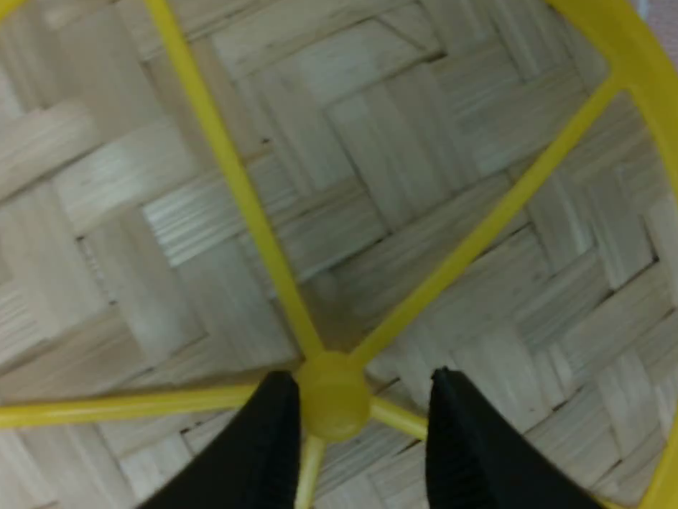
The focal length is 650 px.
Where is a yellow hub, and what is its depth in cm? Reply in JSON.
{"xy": [335, 395], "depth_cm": 12.3}
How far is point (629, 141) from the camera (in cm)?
15.7
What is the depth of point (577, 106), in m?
0.15
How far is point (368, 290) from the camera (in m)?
0.14
